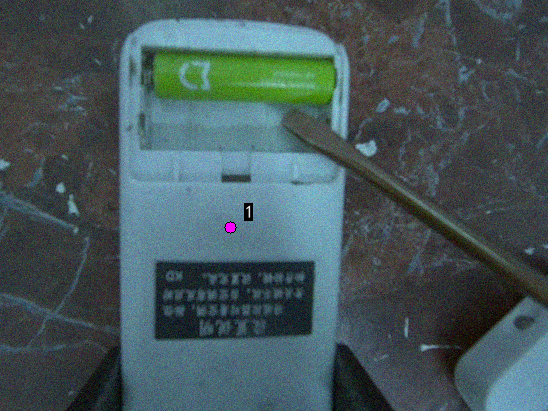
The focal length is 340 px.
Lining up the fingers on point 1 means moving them 0.0 inches right and 1.7 inches up.
